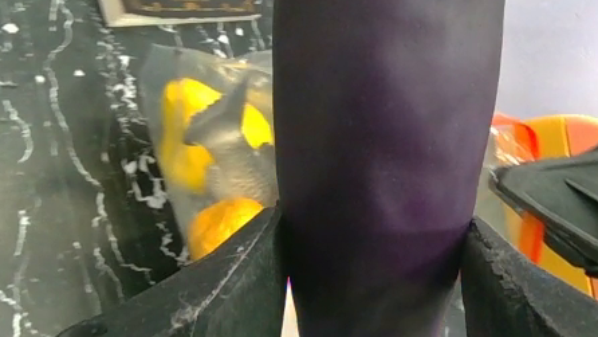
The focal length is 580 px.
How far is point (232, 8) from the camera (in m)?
0.51
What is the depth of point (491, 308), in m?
0.10
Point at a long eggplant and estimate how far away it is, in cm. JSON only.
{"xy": [386, 66], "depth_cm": 10.6}
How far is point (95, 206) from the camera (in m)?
0.39
